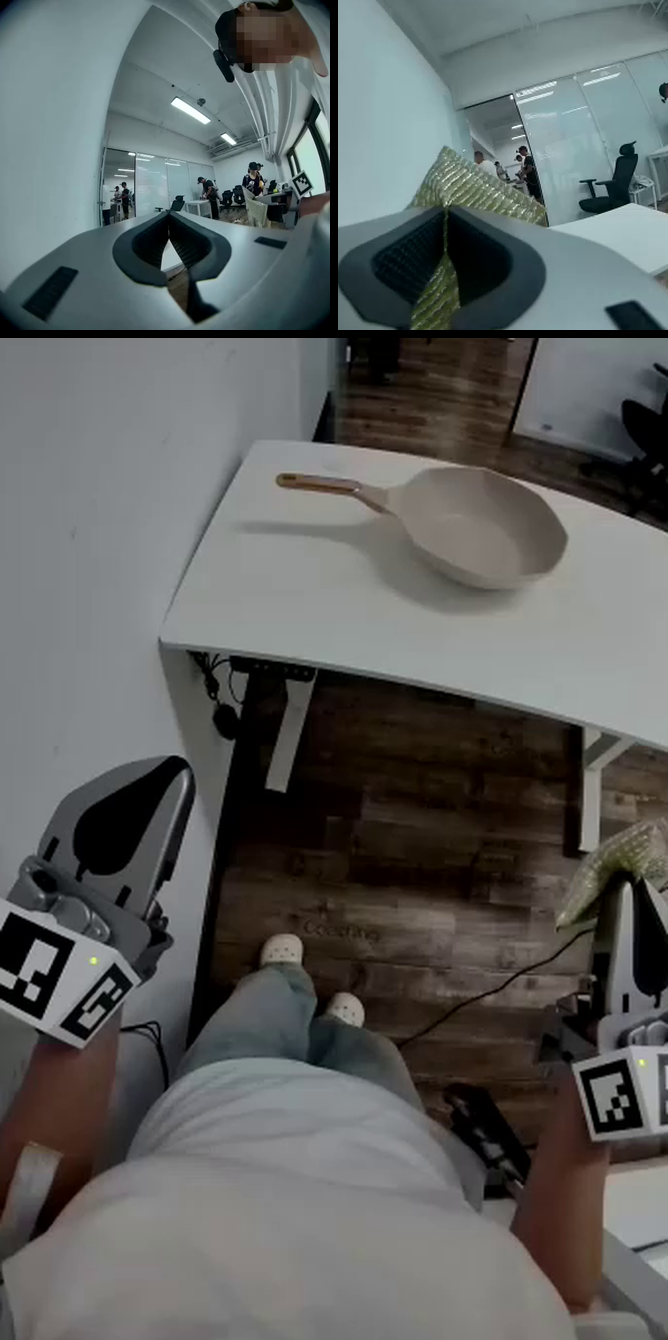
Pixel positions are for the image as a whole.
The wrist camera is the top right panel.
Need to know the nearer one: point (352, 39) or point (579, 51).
point (352, 39)
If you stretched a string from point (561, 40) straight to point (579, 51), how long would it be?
1.3 feet
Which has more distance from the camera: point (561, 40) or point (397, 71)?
point (561, 40)
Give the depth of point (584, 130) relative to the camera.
8.7 feet
